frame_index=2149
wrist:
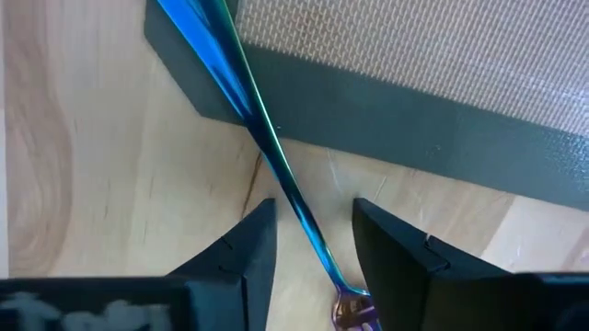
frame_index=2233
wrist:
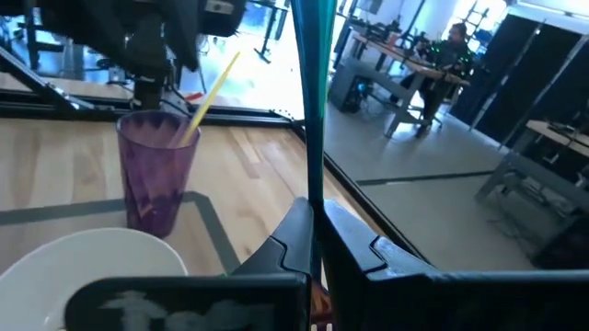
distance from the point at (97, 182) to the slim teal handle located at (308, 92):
48 centimeters
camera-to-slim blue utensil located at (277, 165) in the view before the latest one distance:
10 centimeters
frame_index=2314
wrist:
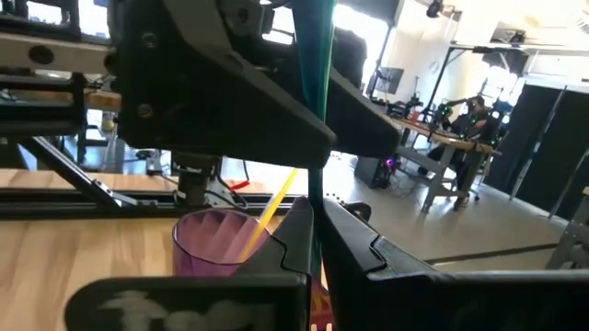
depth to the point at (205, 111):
10 centimeters
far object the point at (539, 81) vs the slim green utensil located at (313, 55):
the point at (539, 81)
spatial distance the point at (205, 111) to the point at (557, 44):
578 centimeters
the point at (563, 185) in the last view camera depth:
375 centimeters
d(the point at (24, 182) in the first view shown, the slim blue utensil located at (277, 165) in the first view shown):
8 centimeters
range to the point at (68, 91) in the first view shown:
9 centimeters
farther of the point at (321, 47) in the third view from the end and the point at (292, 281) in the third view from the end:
the point at (292, 281) in the third view from the end
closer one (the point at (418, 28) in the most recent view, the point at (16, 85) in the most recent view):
the point at (16, 85) in the most recent view
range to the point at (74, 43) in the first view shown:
8 centimeters
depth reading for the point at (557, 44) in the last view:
417 centimeters
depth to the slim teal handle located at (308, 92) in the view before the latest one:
9 centimeters
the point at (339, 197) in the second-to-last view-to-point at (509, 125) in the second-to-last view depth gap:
349 centimeters
